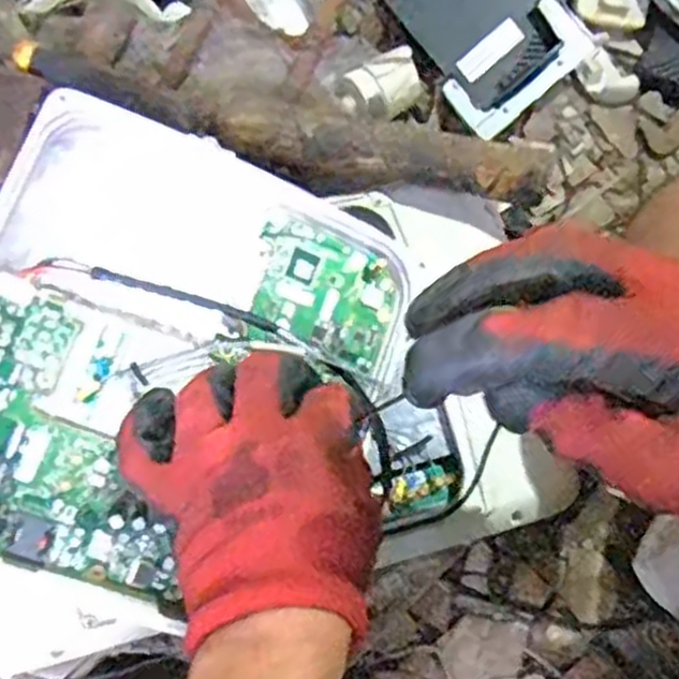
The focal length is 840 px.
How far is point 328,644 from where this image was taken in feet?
1.056

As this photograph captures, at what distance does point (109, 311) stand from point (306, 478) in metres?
0.150

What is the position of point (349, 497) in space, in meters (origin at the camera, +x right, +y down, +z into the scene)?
(0.004, 0.068, 0.356)

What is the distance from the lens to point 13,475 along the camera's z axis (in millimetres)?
395

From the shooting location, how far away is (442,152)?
49.6 cm

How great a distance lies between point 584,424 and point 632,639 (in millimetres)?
600

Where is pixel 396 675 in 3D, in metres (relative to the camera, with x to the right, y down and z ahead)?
(0.054, 0.322, 0.778)

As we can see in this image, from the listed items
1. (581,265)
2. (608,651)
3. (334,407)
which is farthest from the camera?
(608,651)

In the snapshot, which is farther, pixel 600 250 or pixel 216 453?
pixel 216 453

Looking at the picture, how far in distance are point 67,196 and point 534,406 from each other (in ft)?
0.891

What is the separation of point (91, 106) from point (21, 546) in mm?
211

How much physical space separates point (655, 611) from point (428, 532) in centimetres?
43.4

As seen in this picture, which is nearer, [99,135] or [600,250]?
[600,250]

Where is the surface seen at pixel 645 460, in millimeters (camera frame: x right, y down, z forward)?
(100, 39, 262)

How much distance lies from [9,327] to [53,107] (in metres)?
0.107

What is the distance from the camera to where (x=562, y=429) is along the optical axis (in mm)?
274

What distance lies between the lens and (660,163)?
912 mm

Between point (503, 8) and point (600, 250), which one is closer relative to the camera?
point (600, 250)

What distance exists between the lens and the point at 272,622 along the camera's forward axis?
32.3 cm

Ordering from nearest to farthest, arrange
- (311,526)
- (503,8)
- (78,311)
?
1. (311,526)
2. (78,311)
3. (503,8)

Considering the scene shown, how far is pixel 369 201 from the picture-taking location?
1.677 feet

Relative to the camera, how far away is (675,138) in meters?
0.916

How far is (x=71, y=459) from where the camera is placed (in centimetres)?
40.4
